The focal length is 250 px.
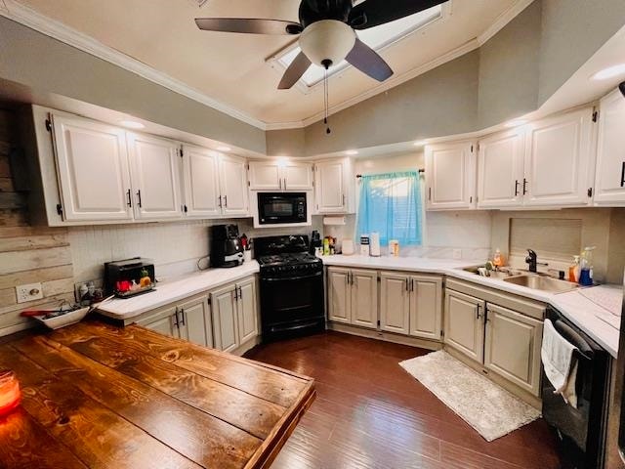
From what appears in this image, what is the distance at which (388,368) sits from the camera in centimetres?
246

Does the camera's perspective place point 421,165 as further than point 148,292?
Yes

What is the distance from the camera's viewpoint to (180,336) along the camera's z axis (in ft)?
6.60

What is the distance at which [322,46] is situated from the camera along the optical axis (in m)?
1.26

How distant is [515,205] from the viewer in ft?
7.28

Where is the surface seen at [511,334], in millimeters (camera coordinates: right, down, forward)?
(1571, 791, 1971)

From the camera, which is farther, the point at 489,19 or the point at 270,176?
the point at 270,176

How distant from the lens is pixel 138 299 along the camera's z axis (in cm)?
190

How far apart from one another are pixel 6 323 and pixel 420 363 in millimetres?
3237

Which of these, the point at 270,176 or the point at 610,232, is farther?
the point at 270,176

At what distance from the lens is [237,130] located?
109 inches

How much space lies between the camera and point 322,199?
11.4 feet

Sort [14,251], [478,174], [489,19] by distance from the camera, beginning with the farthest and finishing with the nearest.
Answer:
[478,174] > [489,19] > [14,251]

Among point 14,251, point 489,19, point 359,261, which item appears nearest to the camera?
point 14,251

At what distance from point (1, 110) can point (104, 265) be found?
1168mm

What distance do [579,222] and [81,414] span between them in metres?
3.37

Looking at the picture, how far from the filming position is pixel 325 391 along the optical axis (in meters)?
2.17

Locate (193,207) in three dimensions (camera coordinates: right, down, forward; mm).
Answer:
(-1187, -269, 2494)

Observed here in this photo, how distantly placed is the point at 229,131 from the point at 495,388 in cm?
347

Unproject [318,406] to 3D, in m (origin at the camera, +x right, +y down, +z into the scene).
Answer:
(0.05, 1.37, 1.99)

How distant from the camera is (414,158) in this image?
3.20 metres

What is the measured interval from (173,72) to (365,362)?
3.17 meters

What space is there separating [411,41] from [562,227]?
2.10 metres
